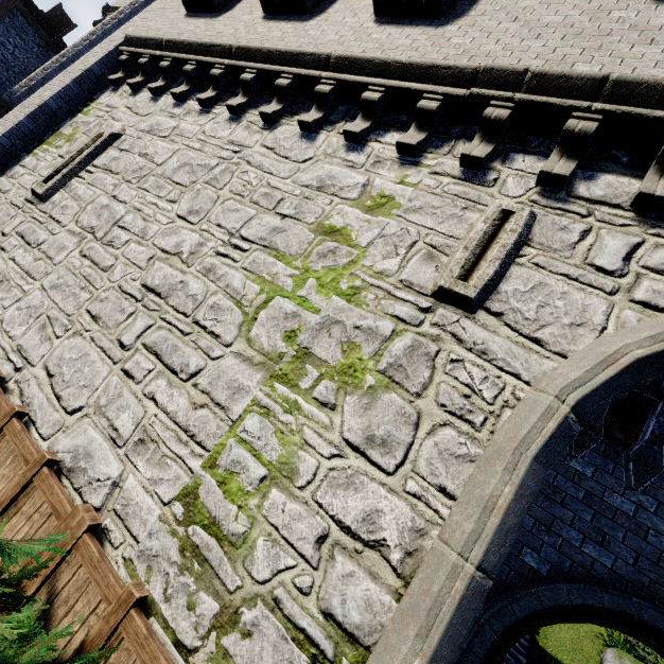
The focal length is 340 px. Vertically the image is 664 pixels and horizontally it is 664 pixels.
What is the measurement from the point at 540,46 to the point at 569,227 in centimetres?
284

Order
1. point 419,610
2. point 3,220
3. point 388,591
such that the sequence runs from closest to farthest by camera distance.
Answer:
point 419,610
point 388,591
point 3,220

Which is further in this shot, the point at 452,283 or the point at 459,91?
the point at 459,91

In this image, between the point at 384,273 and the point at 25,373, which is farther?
the point at 25,373

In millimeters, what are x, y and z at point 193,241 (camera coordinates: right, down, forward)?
(-2206, -1446, 5406)

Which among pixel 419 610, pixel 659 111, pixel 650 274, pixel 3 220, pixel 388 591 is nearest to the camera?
pixel 419 610

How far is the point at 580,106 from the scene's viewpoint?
13.2 ft

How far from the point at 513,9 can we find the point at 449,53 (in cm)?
131

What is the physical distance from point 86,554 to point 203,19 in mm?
11193

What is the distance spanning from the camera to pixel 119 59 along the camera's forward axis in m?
9.06

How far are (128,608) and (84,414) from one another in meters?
2.41

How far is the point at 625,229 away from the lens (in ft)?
12.0

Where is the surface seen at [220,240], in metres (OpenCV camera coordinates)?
(-1.73, -1.42, 5.26)

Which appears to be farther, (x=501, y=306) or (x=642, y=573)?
(x=642, y=573)

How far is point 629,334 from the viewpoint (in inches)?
119

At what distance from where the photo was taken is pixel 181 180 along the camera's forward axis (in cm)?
628

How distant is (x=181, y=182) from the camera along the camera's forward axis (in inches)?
246

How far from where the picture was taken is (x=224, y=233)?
530cm

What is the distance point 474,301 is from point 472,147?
236cm

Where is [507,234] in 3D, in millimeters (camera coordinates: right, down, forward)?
(1981, -1096, 3826)

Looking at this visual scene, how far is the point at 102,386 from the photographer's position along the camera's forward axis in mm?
4510

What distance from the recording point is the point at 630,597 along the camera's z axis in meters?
4.03

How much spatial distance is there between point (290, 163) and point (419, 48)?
2718 millimetres
